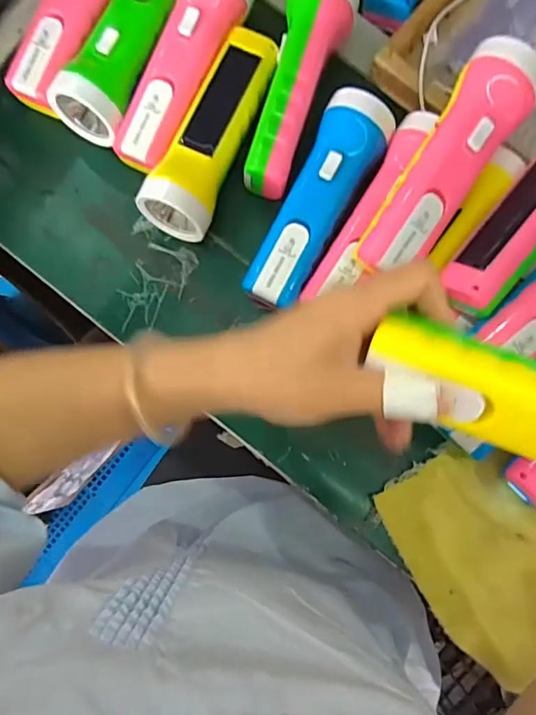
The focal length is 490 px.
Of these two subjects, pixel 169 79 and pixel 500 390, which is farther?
pixel 169 79

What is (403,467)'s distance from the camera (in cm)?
36.2

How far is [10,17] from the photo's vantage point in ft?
1.41

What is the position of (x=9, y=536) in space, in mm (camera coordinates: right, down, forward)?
(-136, 94, 255)

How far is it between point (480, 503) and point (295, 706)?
0.728 feet

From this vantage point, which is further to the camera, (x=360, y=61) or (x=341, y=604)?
(x=360, y=61)

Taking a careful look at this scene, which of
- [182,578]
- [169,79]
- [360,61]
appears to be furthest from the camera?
[360,61]

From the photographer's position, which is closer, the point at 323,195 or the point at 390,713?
the point at 390,713

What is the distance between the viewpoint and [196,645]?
204 millimetres

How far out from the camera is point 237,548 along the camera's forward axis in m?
0.37

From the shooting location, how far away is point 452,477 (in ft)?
1.16

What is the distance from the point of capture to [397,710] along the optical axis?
232 millimetres

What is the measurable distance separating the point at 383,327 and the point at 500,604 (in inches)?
10.04

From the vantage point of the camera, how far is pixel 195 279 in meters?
0.39

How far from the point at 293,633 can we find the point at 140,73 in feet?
1.31

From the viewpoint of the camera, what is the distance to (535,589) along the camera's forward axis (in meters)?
0.34

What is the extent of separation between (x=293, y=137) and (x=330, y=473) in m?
0.25

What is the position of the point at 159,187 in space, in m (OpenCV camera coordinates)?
(-0.077, -0.119, 0.362)

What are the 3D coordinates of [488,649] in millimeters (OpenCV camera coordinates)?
(165, 219, 342)

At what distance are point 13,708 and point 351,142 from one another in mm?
368

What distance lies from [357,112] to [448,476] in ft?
0.90

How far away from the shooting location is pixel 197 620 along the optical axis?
0.724ft

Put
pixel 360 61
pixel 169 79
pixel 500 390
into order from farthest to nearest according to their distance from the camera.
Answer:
pixel 360 61, pixel 169 79, pixel 500 390
